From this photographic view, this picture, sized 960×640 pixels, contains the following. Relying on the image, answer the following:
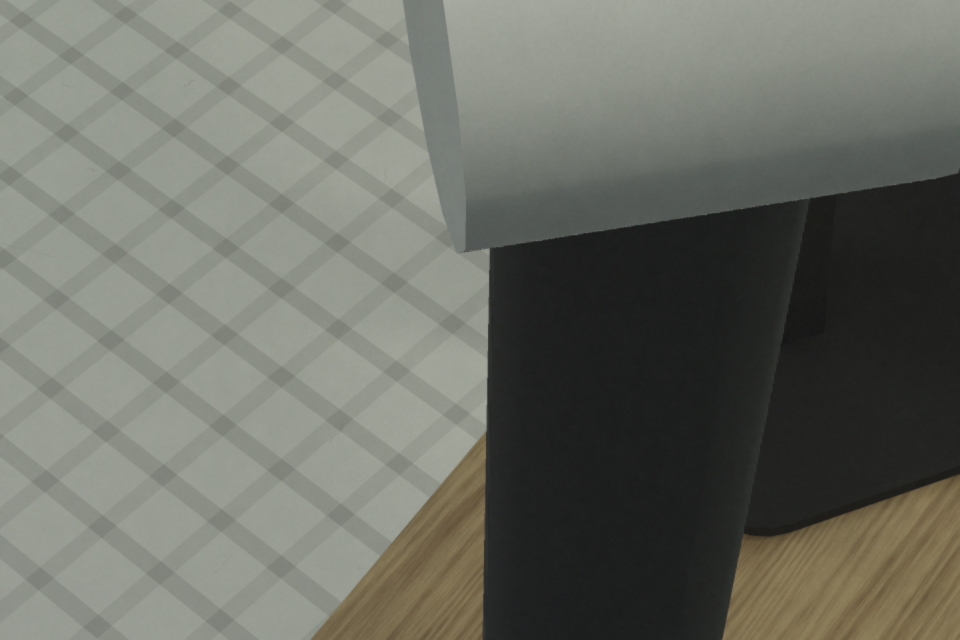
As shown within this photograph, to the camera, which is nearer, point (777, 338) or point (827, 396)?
point (777, 338)

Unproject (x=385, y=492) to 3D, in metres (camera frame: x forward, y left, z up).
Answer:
(1.274, 0.039, -0.070)

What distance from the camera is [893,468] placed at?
1.261m

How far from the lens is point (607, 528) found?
2.117ft

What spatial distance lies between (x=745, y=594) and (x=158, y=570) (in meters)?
0.235

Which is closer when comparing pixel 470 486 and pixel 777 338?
pixel 777 338

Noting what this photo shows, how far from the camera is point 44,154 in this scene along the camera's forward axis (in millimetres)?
1397

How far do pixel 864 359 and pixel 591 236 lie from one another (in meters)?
0.770

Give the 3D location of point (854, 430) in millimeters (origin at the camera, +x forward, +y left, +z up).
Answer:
(1274, -153, -45)

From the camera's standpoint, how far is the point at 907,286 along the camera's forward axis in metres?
1.321

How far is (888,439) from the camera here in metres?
1.271

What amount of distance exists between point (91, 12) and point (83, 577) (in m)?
0.319

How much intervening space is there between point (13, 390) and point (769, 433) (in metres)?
0.317

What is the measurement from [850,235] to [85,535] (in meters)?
0.350

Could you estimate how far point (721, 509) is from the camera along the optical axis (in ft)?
2.151

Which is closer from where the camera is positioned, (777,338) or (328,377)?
(777,338)

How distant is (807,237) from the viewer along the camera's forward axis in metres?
1.253

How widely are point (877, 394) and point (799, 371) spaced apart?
0.034 m

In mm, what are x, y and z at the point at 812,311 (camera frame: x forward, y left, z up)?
(1292, -138, 4)

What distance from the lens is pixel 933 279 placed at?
1.323 metres

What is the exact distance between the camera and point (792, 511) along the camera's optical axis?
1.250 metres
